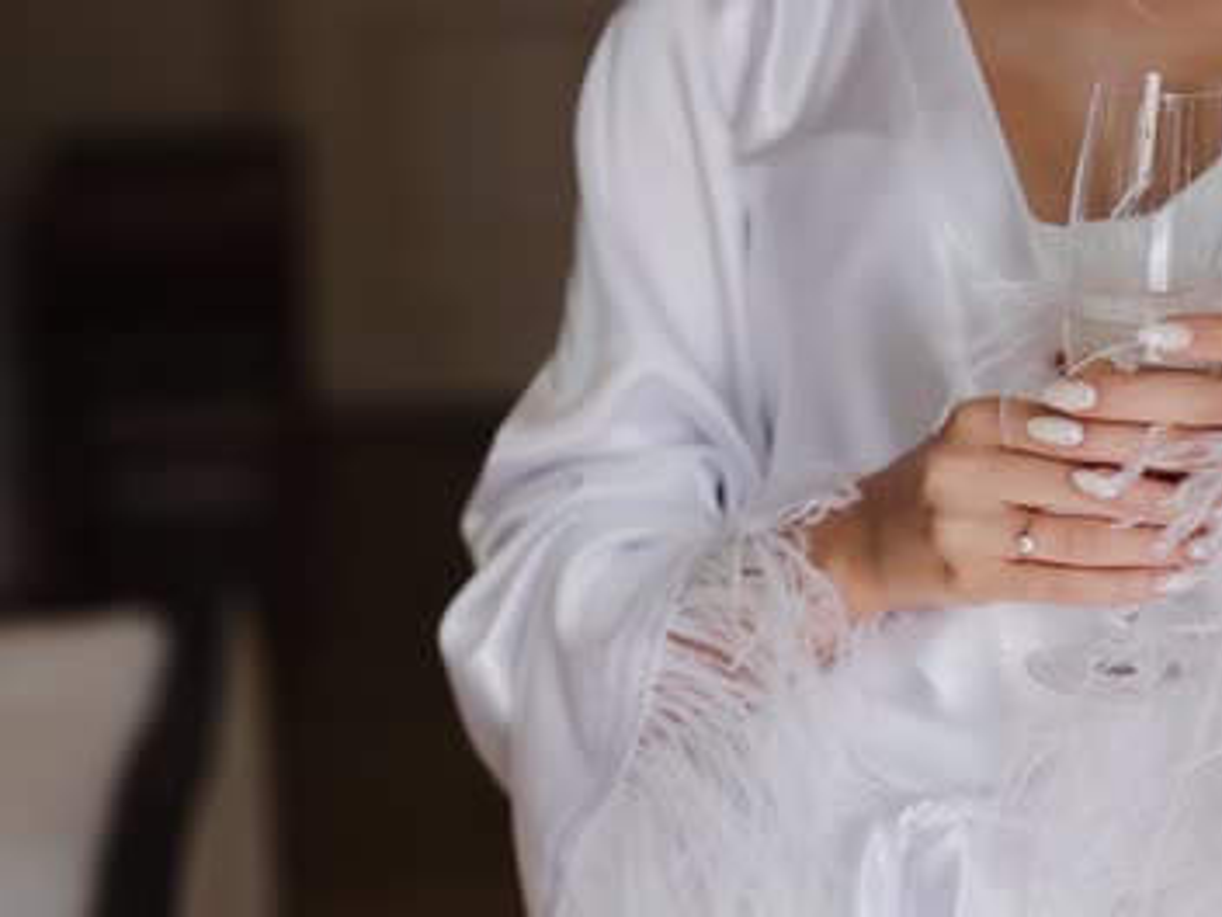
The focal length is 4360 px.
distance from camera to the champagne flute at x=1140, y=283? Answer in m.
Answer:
Around 1.534 m.
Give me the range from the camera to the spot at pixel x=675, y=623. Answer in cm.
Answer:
Around 168.1 cm.
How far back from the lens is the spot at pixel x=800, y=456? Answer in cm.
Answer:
Around 177.0 cm.
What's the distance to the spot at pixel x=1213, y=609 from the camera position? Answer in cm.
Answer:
Around 156.5 cm.
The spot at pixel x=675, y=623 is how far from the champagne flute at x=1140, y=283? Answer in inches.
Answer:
Around 10.1 in.
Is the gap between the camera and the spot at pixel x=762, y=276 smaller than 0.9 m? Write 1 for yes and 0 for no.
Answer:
0
